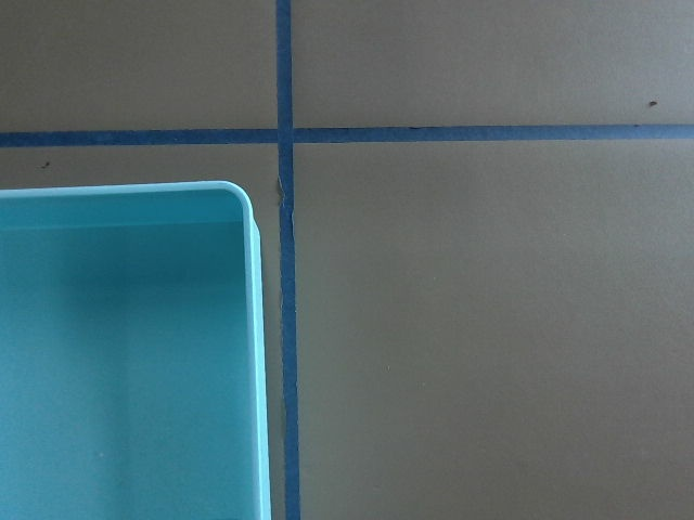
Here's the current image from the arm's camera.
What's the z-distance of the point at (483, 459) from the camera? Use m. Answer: Approximately 0.349 m.
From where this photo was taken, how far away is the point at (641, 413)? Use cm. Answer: I'd estimate 35.5 cm.
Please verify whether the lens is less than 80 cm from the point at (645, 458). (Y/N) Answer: Y.
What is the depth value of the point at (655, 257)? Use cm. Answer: Roughly 35.6 cm from the viewpoint.
